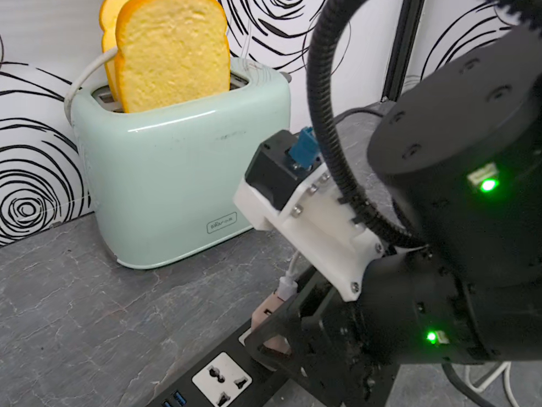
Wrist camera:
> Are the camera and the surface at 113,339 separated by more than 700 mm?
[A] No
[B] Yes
A
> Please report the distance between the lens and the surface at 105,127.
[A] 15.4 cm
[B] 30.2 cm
B
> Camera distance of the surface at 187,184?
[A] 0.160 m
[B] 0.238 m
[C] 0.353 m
C
